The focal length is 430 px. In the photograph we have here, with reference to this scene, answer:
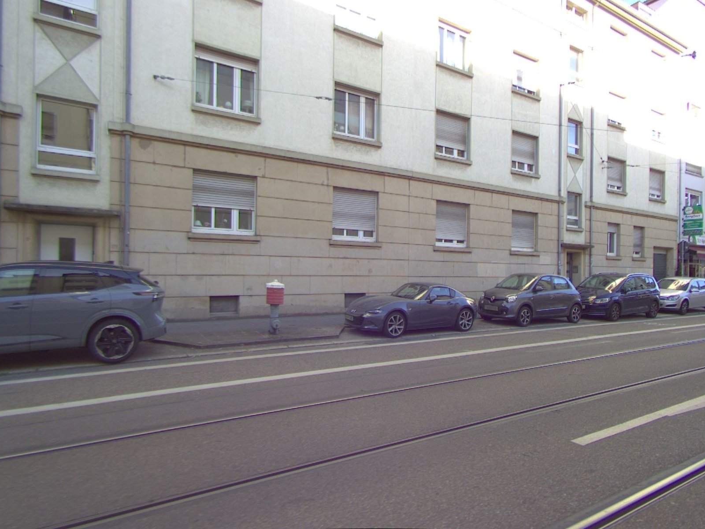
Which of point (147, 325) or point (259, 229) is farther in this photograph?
point (259, 229)

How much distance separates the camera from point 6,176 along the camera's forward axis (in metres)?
9.90

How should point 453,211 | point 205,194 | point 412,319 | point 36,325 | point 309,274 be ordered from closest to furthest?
1. point 36,325
2. point 412,319
3. point 205,194
4. point 309,274
5. point 453,211

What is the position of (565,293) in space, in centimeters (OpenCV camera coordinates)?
(692, 90, 1362)

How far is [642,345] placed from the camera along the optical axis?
840cm

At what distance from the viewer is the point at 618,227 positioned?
72.1ft

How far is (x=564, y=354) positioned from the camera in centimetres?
748

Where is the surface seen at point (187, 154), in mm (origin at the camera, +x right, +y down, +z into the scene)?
(-4316, -2779, 11723)

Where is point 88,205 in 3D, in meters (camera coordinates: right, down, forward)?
(-5.99, -1.29, 10.30)

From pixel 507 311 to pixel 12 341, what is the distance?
11.2 m

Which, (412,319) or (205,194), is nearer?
(412,319)

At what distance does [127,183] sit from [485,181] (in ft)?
40.5

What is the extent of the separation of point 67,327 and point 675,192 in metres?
30.2

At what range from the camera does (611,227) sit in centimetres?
2199

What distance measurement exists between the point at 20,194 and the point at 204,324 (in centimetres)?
476

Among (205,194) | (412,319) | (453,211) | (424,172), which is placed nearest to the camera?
(412,319)

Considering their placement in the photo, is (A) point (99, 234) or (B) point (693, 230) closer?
(A) point (99, 234)

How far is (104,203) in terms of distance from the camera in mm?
10843

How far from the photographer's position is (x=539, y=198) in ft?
61.7

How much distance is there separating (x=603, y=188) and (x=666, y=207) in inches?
262

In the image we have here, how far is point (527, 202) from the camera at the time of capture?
18341 millimetres

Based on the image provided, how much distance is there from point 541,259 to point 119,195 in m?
16.2

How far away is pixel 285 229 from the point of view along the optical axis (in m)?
13.0
